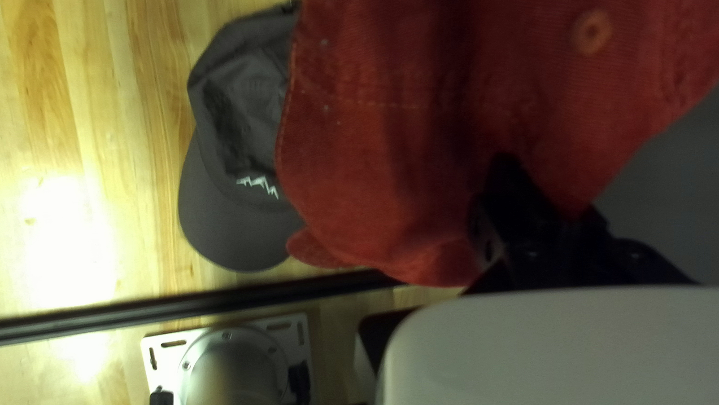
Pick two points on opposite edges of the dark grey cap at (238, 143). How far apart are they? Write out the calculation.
Real size ≈ 25.8 cm
Edge pixels: (235, 21), (242, 271)
Size in the image = √((242 − 235)² + (271 − 21)²) = 250 px
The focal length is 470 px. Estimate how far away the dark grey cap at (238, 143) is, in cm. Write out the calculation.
Distance from the camera = focal length × real size / size in the image = 470 × 25.8 / 250 = 48.5 cm
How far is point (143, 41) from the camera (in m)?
0.47
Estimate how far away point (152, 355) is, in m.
0.53
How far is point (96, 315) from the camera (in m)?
0.51
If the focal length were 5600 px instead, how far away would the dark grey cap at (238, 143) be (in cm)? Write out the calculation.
Distance from the camera = focal length × real size / size in the image = 5600 × 25.8 / 250 = 577.9 cm
